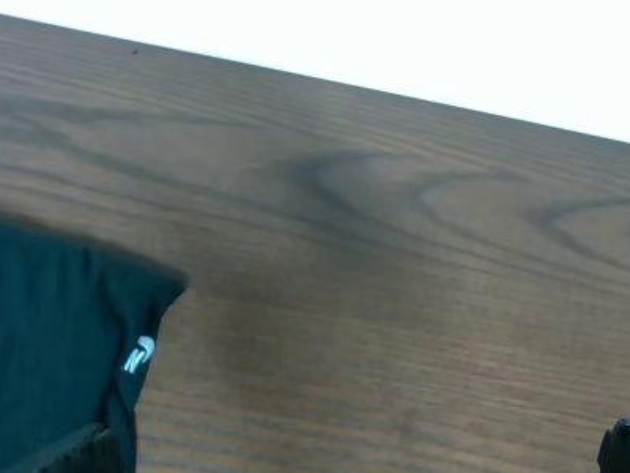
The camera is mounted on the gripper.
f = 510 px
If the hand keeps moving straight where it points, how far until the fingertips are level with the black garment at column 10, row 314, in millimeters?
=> The black garment at column 10, row 314: 180 mm.
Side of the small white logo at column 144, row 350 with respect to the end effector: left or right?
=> Hmm, left.
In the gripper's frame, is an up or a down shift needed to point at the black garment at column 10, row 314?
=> Move down.
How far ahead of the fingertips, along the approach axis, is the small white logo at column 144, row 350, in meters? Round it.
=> The small white logo at column 144, row 350 is 0.18 m ahead.
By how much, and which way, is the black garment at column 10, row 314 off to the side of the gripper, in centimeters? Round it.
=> 20 cm left, roughly.
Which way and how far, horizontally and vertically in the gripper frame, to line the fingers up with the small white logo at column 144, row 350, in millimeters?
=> Go 131 mm left and 106 mm down.
